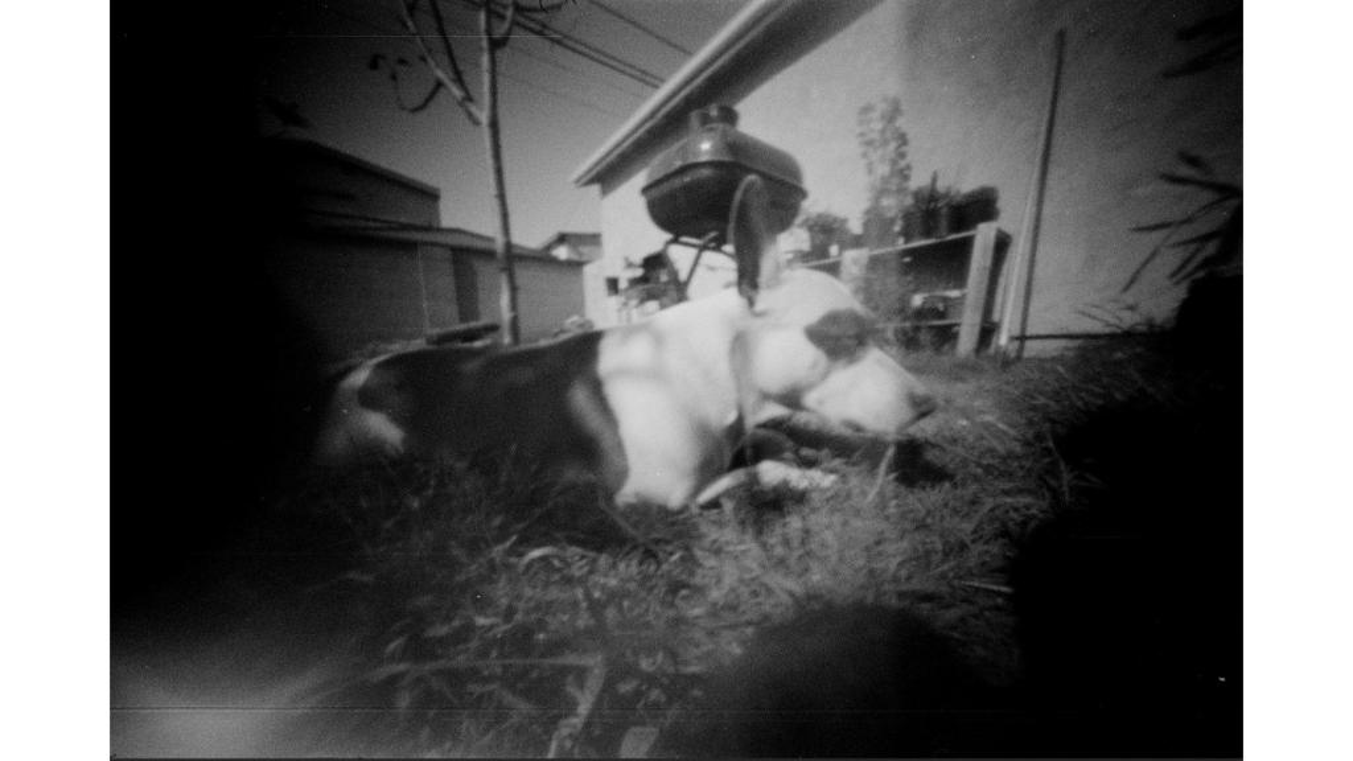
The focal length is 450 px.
**Question:** how wide would u say the grill lid is
[A] 0.46 meters
[B] 0.24 meters
[C] 0.86 meters
**Answer:** A

**Question:** What's the distance to the grill lid from the camera position?
[A] 1.31 meters
[B] 2.42 meters
**Answer:** A

